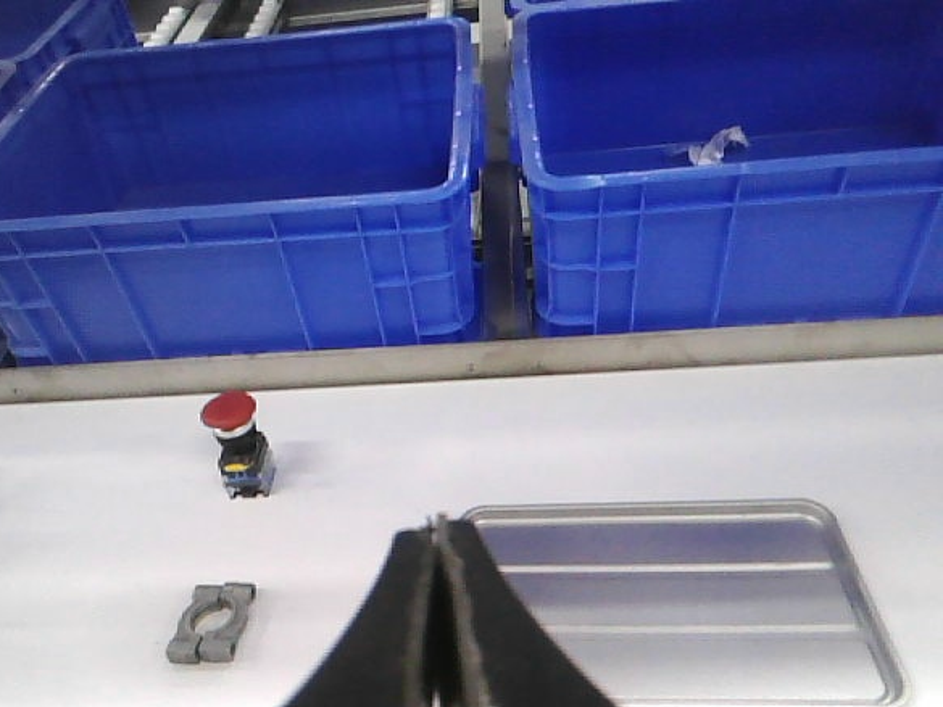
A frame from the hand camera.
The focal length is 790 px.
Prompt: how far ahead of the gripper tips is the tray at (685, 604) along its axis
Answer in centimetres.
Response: 29 cm

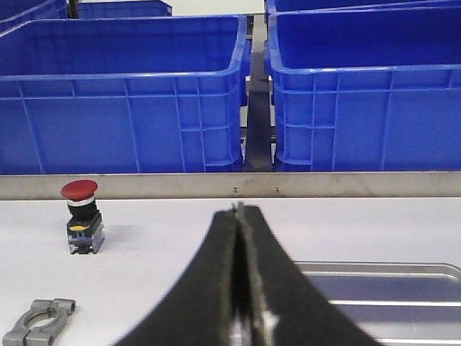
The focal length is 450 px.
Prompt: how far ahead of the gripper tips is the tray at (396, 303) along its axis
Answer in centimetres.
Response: 22 cm

